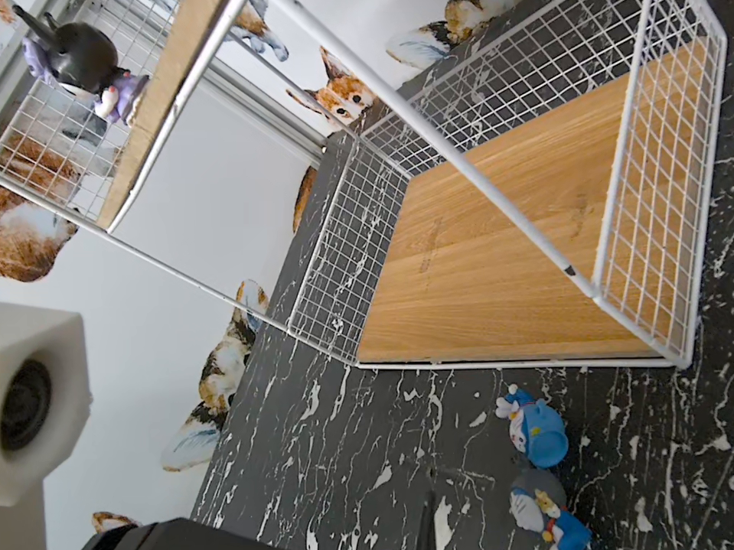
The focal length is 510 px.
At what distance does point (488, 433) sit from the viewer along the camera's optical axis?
330 millimetres

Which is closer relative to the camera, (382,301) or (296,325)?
(382,301)

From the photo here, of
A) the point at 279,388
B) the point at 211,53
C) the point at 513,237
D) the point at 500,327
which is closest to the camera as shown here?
the point at 211,53

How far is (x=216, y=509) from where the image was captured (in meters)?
0.626

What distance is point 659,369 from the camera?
0.256m

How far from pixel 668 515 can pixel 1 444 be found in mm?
251

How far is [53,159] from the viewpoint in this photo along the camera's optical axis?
719 mm

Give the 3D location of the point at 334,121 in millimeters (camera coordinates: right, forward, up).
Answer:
(-51, 868, 235)

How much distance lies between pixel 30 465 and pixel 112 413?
0.700 m

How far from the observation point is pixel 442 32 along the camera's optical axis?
646mm

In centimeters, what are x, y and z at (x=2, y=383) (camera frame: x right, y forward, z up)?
(-6.2, 9.0, -1.8)

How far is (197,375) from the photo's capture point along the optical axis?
2.579 feet

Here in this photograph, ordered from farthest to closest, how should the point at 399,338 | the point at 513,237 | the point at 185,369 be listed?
the point at 185,369
the point at 399,338
the point at 513,237

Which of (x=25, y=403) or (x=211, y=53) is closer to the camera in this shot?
(x=25, y=403)

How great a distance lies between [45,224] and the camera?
0.709 m

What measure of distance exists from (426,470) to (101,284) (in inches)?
22.22

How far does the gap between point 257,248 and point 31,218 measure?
304 millimetres

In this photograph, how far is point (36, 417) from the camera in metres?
0.102

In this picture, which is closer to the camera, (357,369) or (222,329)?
(357,369)

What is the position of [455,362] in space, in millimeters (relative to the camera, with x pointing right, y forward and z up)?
(68, 382, -63)

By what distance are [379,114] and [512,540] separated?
1.893 ft

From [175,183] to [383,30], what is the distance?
0.373m

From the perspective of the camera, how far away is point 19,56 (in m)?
0.702
